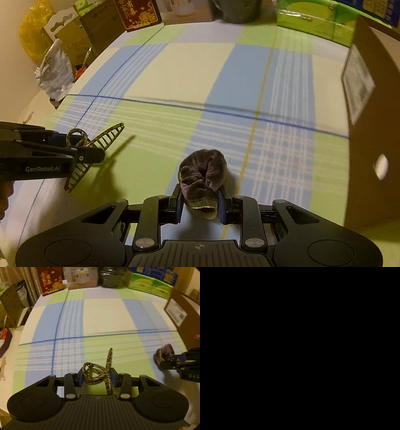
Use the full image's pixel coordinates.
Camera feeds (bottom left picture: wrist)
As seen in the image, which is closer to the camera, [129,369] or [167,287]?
[129,369]

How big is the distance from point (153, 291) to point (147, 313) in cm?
22.1

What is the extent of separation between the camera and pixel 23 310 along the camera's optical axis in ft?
2.676

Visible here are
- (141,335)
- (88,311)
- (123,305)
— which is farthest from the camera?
(123,305)

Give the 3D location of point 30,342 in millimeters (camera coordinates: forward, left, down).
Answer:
(205, 183, -11)

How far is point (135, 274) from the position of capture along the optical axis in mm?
303

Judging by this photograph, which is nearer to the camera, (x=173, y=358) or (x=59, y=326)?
(x=173, y=358)

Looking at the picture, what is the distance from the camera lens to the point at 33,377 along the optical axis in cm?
16.0

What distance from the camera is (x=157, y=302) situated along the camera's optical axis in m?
0.336

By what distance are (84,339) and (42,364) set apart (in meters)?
0.116

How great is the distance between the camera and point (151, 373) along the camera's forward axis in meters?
0.175

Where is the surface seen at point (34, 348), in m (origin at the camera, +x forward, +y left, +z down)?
(0.197, 0.162, 0.005)

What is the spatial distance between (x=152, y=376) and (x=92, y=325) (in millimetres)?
191

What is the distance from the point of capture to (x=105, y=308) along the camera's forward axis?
27.9 cm

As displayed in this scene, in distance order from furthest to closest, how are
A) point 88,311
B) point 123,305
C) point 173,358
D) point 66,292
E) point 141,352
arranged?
point 66,292 → point 123,305 → point 88,311 → point 141,352 → point 173,358

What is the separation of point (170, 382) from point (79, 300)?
370 millimetres

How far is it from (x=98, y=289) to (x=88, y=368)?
0.346 m

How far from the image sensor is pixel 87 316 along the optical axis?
255 mm

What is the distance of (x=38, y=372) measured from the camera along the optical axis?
0.550ft

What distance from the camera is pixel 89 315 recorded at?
0.259 meters

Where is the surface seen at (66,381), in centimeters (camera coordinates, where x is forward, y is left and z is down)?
(8.1, 3.0, 3.3)

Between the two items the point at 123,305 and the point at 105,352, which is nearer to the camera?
the point at 105,352

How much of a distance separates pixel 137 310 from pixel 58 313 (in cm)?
26.1
